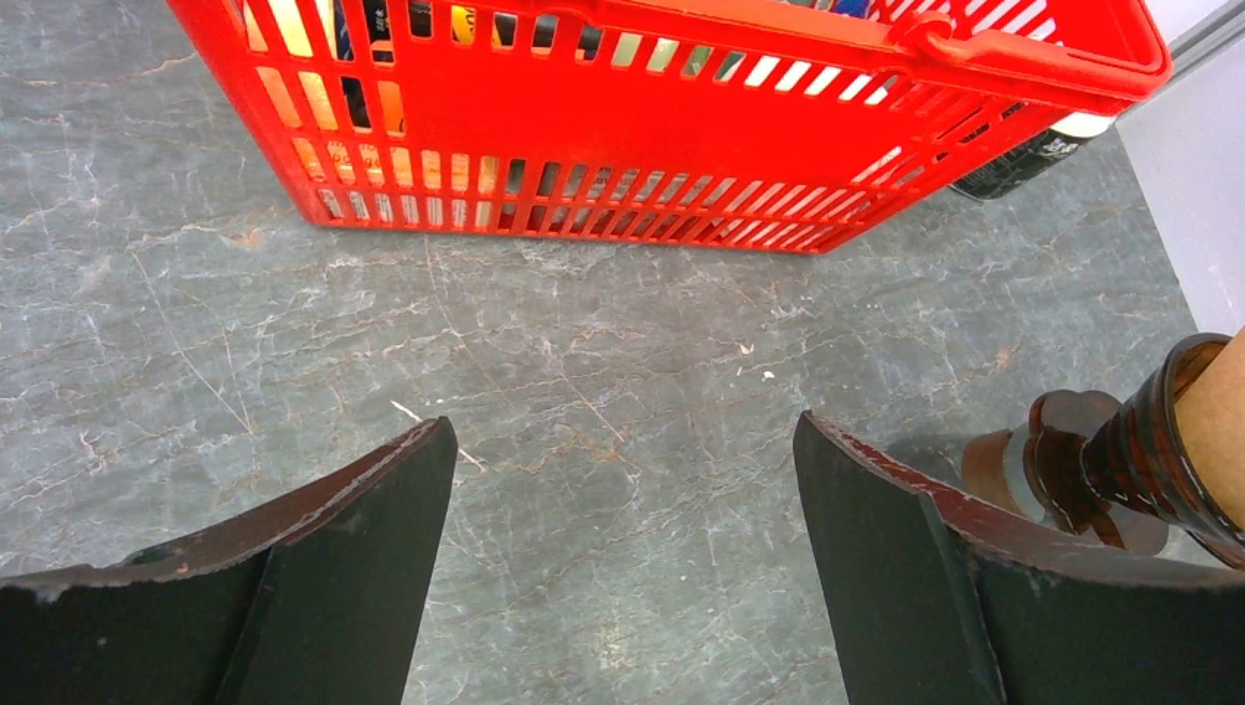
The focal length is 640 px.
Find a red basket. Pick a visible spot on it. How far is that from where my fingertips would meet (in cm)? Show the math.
Where the fingertips would meet: at (625, 433), depth ≈ 14.9 cm
Red basket: at (720, 124), depth ≈ 31.1 cm
Forward = object depth - fingertip depth = 31.1 - 14.9 = 16.2 cm
Right of the fingertips ≈ 4.5 cm
Down from the fingertips ≈ -13.2 cm
Total distance = √(forward² + right² + down²) = √(16.2² + 4.5² + (-13.2)²) = 21.4 cm
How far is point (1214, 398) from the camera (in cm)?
25.9
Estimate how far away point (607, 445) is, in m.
0.406
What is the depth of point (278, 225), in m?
0.390
